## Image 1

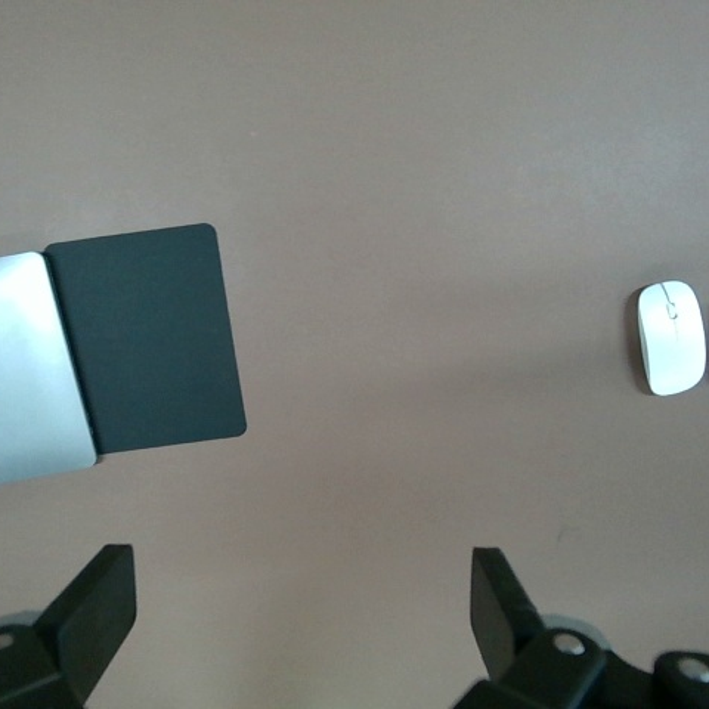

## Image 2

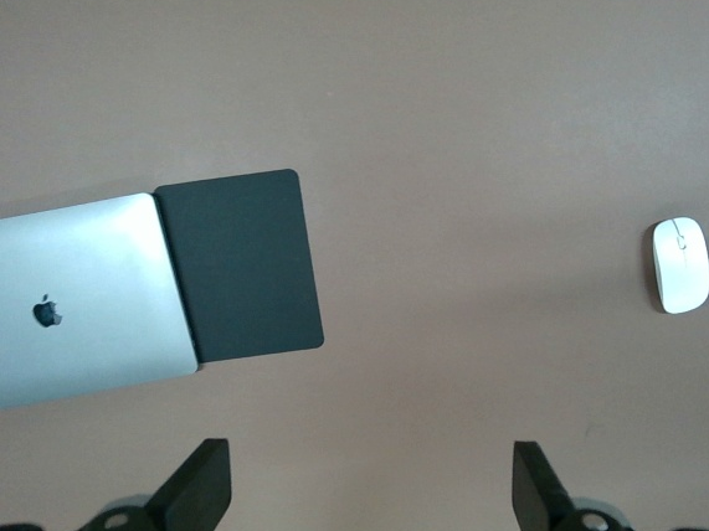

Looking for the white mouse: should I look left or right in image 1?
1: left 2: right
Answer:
2
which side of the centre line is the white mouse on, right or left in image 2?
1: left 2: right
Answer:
2
